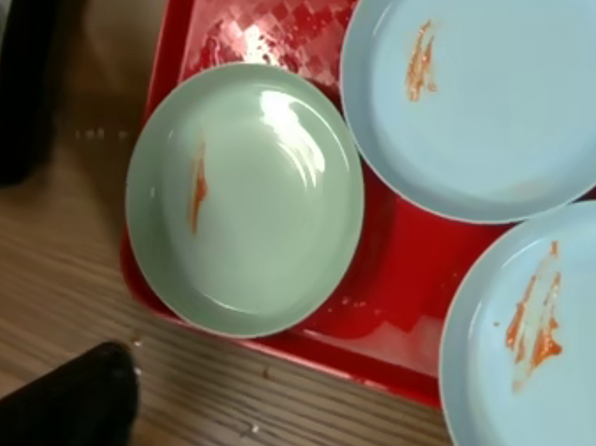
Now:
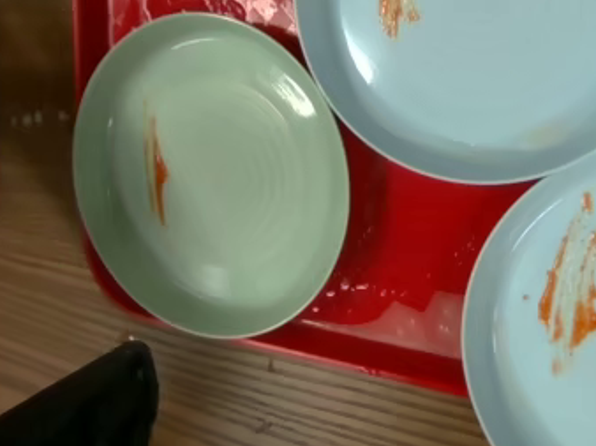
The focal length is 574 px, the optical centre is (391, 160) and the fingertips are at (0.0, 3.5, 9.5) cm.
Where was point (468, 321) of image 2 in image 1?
[446, 343]
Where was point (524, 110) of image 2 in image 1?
[511, 168]
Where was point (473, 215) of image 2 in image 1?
[459, 253]
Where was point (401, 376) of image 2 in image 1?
[383, 387]
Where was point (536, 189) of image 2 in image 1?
[513, 232]
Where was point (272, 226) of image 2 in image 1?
[289, 246]
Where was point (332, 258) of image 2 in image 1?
[338, 275]
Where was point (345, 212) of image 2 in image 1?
[355, 237]
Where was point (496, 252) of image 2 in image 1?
[475, 282]
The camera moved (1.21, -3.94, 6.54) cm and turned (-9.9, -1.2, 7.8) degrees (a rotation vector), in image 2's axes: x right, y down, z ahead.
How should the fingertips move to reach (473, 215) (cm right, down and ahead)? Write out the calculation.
Match in image 1: (459, 253)
Lens distortion: small
Without the rotation = (459, 253) rotated by (9.9, 1.2, -7.8) degrees = (476, 143)
Shift in y = 143 - 215 = -72 px
Pixels from centre = 143 - 160 = -17 px
Depth = (focal length * move down - pixels from centre * move ahead) / shift = (574 * (-3.94) - (-17) * 6.54) / (-72) = (-2261.56 - (-111.18)) / (-72) = -2150.38 / (-72) = 29.9 cm
Right of the camera = (x - centre x) * depth / focal length = (473 - 391) * 29.9 / 574 = 4.3 cm
Down from the camera = (y - centre y) * depth / focal length = (215 - 160) * 29.9 / 574 = 2.9 cm
Offset = (right, down, depth) - fingertips = (4.3, 2.9, 29.9) - (0.0, 3.5, 9.5) = (4.3, -0.6, 20.4) cm
Between the fingers? no
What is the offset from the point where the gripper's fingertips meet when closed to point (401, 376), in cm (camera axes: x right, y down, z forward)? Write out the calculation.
Match in image 1: (383, 387)
Lens distortion: small
Without the rotation = (383, 387) rotated by (9.9, 1.2, -7.8) degrees = (418, 277)
Shift in y = 277 - 376 = -99 px
Pixels from centre = 277 - 160 = 117 px
Depth = (focal length * move down - pixels from centre * move ahead) / shift = (574 * (-3.94) - 117 * 6.54) / (-99) = (-2261.56 - 765.18) / (-99) = -3026.74 / (-99) = 30.6 cm
Right of the camera = (x - centre x) * depth / focal length = (401 - 391) * 30.6 / 574 = 0.5 cm
Down from the camera = (y - centre y) * depth / focal length = (376 - 160) * 30.6 / 574 = 11.5 cm
Offset = (right, down, depth) - fingertips = (0.5, 11.5, 30.6) - (0.0, 3.5, 9.5) = (0.5, 8.0, 21.1) cm
Between the fingers? no
